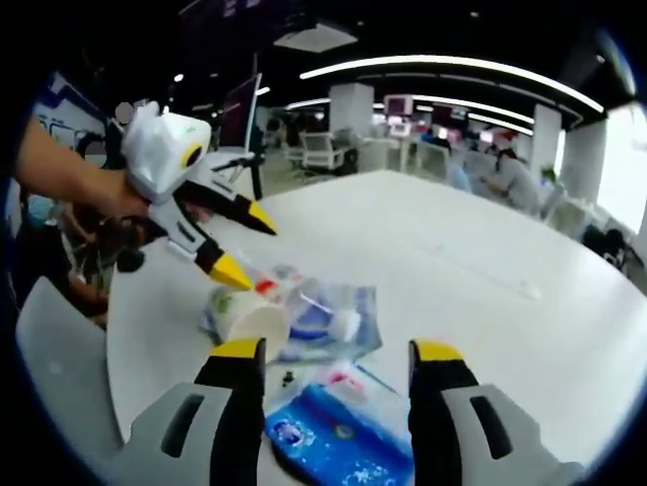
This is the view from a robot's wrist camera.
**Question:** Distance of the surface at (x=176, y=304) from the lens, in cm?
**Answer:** 25.5 centimetres

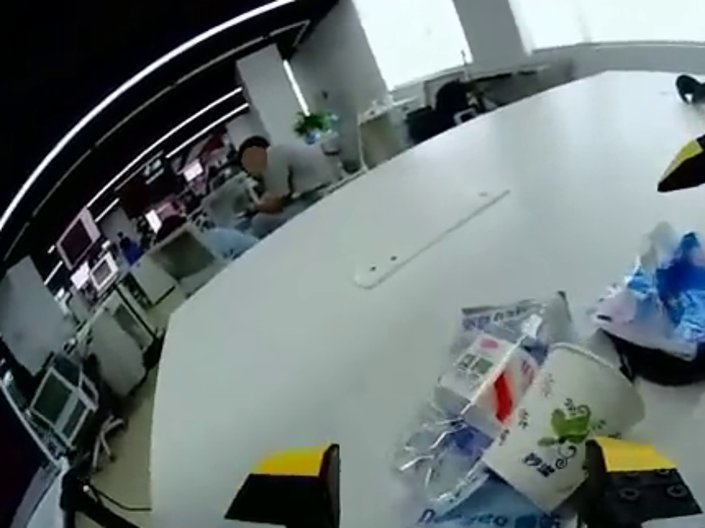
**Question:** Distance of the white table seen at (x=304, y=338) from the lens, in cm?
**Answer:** 45.7 centimetres

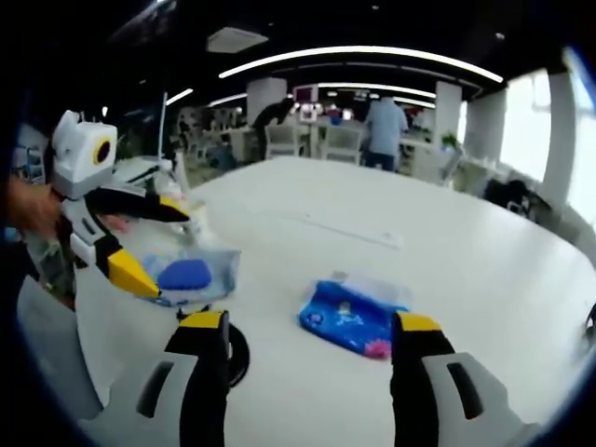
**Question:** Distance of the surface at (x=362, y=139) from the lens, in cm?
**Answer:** 233.1 centimetres

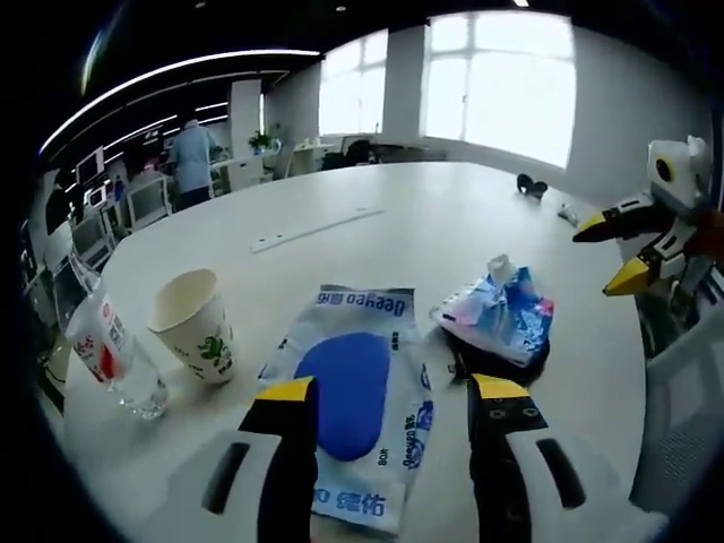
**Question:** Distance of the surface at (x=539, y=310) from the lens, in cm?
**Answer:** 22.3 centimetres

